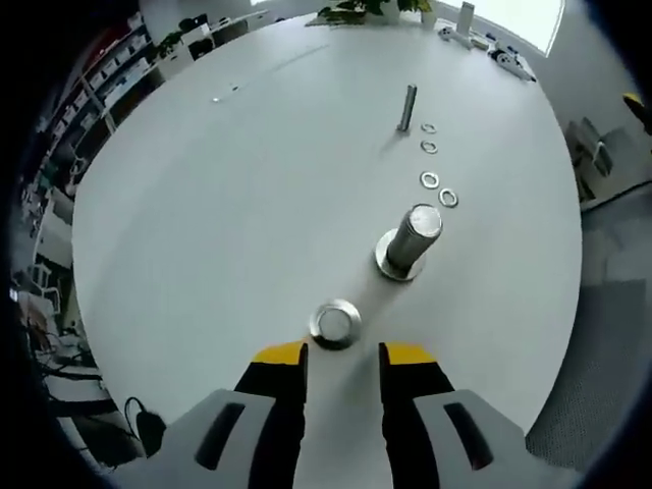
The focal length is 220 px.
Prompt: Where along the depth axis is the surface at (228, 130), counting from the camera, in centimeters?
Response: Roughly 22.0 centimeters.

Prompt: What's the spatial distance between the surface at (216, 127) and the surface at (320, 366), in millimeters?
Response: Roughly 307 millimeters.

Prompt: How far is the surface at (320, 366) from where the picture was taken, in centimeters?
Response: Roughly 13.3 centimeters.

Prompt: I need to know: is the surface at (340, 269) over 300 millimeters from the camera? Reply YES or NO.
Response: NO.

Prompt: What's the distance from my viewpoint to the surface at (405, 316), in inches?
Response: Roughly 5.6 inches.

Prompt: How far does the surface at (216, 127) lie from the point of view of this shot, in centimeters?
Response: Roughly 22.6 centimeters.

